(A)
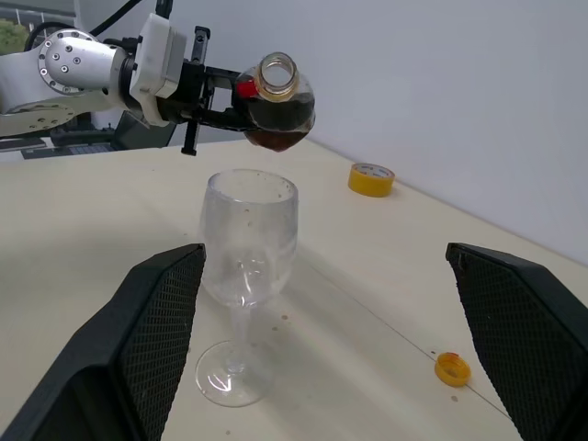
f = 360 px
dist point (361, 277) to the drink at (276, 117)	25cm
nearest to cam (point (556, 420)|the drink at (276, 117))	Point (556, 420)
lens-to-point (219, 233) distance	23cm
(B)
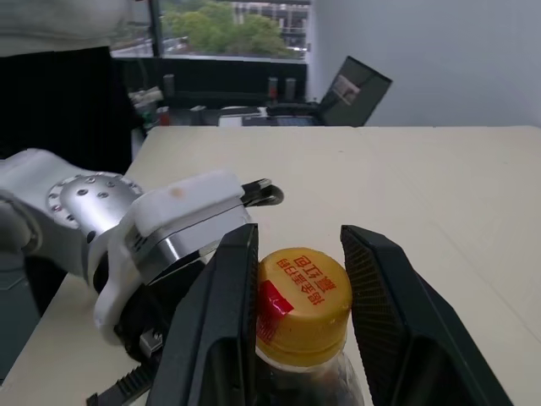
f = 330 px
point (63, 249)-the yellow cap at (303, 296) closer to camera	The yellow cap at (303, 296)
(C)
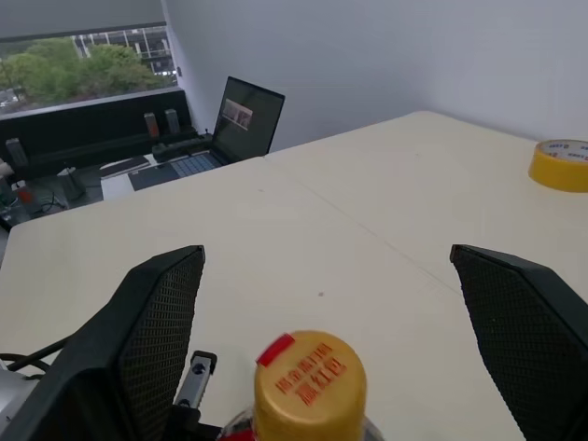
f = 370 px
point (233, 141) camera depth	96cm
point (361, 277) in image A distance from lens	46cm
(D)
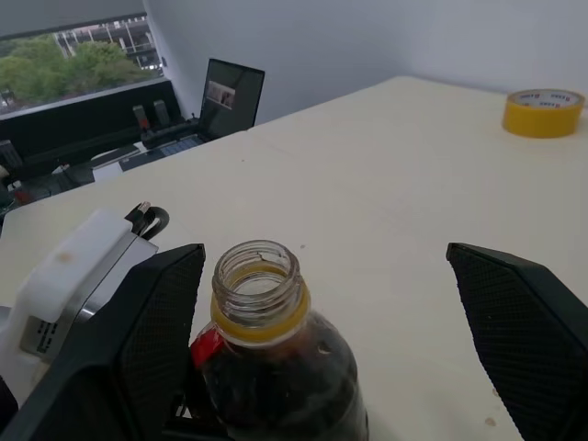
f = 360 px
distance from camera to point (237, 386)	12cm
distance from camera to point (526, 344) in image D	7cm
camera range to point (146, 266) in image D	8cm
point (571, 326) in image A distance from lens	6cm
